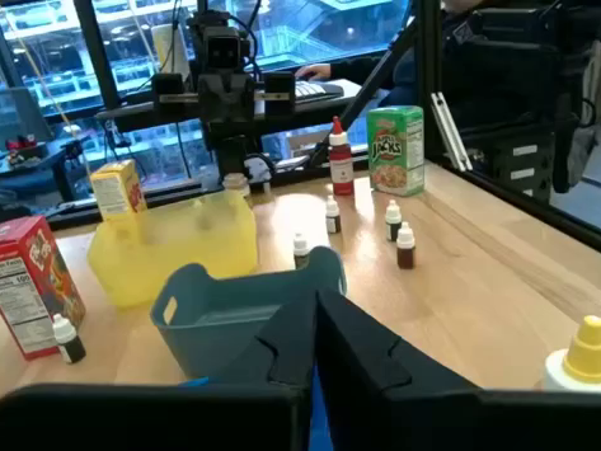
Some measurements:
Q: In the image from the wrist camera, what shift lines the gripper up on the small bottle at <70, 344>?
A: left: 0.197 m; down: 0.169 m
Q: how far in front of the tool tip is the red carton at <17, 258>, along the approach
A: 0.230 m
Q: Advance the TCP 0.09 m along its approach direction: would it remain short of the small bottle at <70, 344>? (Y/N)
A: Y
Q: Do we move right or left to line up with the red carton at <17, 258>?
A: left
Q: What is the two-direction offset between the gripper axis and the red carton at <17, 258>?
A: left: 0.235 m; down: 0.087 m
